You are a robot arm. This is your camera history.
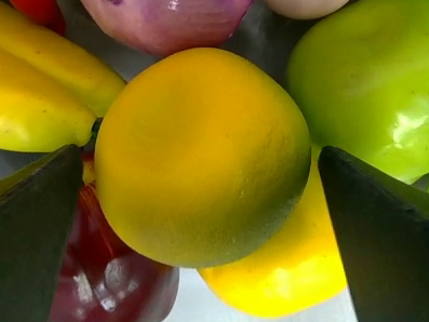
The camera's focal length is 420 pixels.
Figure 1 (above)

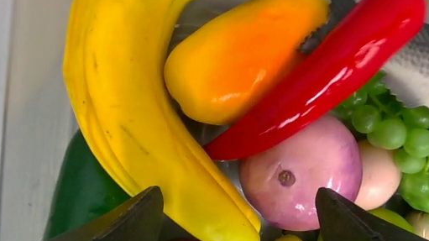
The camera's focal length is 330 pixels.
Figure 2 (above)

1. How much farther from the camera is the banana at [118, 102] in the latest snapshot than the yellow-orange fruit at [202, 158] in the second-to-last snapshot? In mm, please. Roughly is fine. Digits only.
32
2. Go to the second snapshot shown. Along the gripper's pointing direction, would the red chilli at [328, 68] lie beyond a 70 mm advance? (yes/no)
No.
